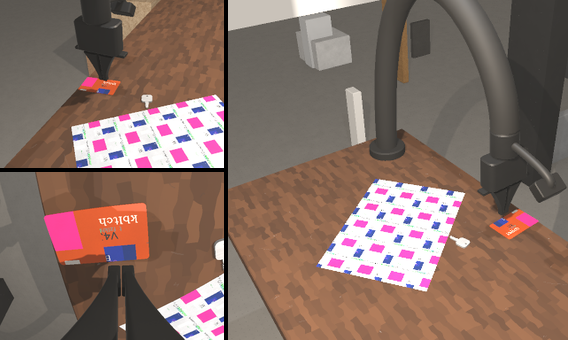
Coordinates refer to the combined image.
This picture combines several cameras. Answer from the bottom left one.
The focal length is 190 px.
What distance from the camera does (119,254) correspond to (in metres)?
0.17

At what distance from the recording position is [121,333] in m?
0.26

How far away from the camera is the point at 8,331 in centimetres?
189.0

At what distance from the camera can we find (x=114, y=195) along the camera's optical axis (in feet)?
0.46

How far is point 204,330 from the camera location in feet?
0.80

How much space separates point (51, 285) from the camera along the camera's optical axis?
1.31 metres

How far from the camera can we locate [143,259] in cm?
17.4

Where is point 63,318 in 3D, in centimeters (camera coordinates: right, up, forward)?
(-41.7, -54.3, 156.1)

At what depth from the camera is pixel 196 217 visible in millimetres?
144

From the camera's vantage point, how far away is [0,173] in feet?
2.77
